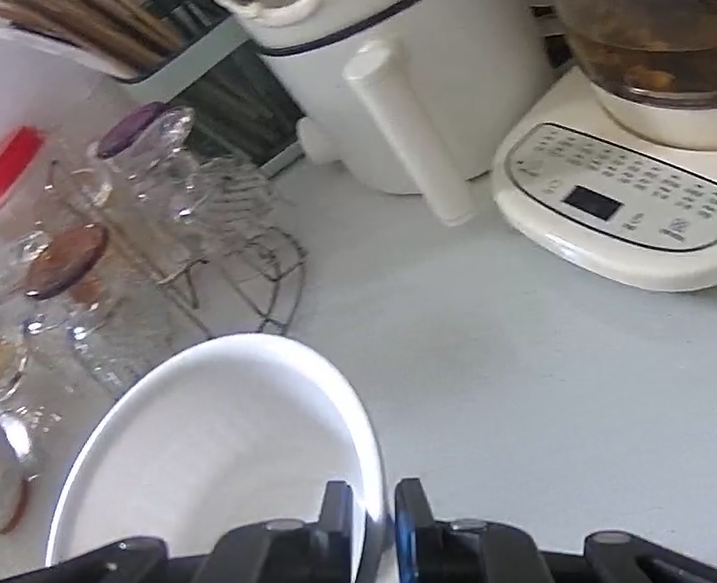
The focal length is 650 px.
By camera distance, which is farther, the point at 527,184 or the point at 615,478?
the point at 527,184

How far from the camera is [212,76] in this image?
1.593 ft

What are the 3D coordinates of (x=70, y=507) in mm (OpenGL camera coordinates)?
(-82, -60, -166)

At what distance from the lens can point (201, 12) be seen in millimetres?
473

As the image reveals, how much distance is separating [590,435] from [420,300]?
0.442 ft

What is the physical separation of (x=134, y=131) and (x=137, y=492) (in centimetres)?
30.4

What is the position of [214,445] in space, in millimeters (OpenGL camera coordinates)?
(-41, -43, -180)

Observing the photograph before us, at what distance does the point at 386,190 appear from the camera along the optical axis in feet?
1.468

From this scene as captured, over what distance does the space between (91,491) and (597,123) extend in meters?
0.307

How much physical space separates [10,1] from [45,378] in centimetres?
32.9

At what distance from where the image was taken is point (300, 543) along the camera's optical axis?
9.7cm

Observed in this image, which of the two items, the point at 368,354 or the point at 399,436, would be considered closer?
the point at 399,436

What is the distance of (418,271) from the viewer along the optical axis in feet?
1.280

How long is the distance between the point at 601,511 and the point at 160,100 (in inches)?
16.38

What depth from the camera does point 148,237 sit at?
1.228 ft

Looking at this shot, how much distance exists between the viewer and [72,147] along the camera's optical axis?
510 millimetres

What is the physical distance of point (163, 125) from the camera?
0.389m

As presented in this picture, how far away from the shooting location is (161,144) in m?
0.379

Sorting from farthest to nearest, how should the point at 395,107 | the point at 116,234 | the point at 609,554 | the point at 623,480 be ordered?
the point at 116,234 > the point at 395,107 > the point at 623,480 > the point at 609,554

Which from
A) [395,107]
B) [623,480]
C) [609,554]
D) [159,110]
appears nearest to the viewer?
[609,554]

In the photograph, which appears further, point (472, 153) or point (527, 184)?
point (472, 153)

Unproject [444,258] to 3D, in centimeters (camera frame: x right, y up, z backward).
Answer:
(5.1, 2.0, -38.7)

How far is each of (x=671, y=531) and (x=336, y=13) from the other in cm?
29.5
